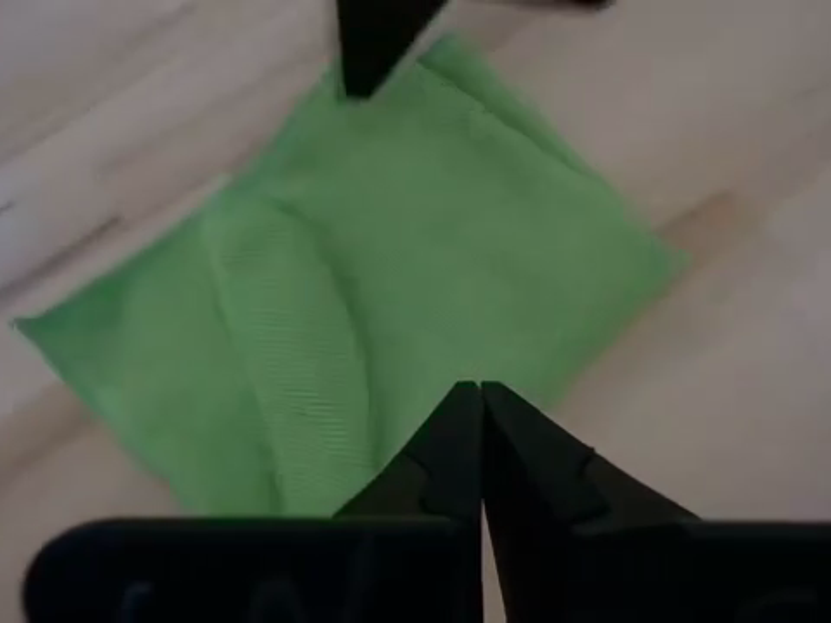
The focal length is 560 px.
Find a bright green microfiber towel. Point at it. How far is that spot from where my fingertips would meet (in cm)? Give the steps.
Where the fingertips would meet: at (485, 414), depth ≈ 11.0 cm
Bright green microfiber towel: at (419, 256), depth ≈ 21.4 cm
Ahead = object depth - fingertip depth = 21.4 - 11.0 = 10.4 cm
Right of the fingertips ≈ -1.5 cm
Down from the fingertips ≈ -4.2 cm
Straight-line distance = √(ahead² + right² + down²) = √(10.4² + (-1.5)² + (-4.2)²) = 11.3 cm
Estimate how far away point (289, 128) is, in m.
0.245
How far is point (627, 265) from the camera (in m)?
0.217
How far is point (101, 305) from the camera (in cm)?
23.5
